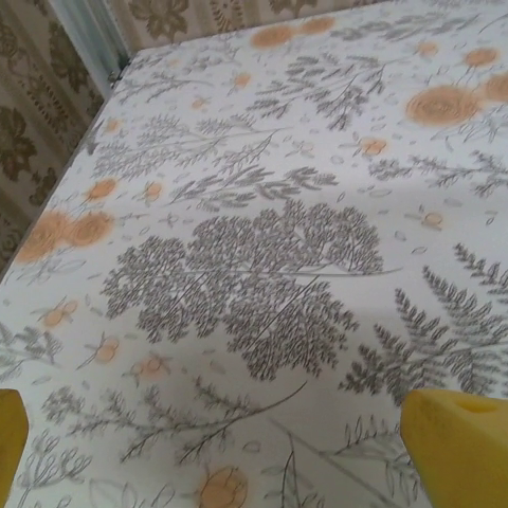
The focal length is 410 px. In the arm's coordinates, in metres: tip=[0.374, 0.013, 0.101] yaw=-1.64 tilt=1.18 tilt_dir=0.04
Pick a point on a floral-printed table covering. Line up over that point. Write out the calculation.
Floral-printed table covering: at (295, 232)
Spot straight below the gripper: (287, 485)
Gap right in the image ≈ 0.019 m
Gap up in the image ≈ 0.124 m
Image right, in the arm's axes = (cos(yaw), sin(yaw)) = (cos(-1.64), sin(-1.64)) = (-0.069, -0.998)
Image up, in the arm's axes = (-sin(yaw), cos(yaw)) = (0.998, -0.069)
Move = gap right × image right + gap up × image up = 0.019 × (-0.069, -0.998) + 0.124 × (0.998, -0.069) = (0.122, -0.028) m
Goal = tip + move = (0.374, 0.013) + (0.122, -0.028) = (0.496, -0.015) m
Length of the move = √(0.122² + (-0.028)²) = 0.125 m
Lined up before moving (within 0.02 m)? 0.125 ≥ 0.02, so no
